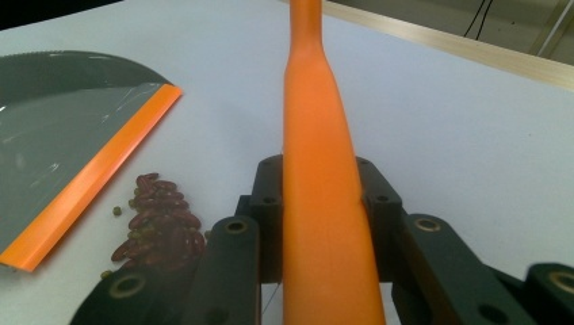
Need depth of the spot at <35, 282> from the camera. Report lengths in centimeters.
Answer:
about 14.8 centimeters
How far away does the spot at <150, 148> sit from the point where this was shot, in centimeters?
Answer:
about 21.7 centimeters
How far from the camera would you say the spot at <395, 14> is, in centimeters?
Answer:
about 133.1 centimeters
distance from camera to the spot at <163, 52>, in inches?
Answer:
about 13.0 inches
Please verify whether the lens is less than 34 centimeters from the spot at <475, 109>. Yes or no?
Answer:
yes
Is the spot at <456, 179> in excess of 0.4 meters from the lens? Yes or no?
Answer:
no
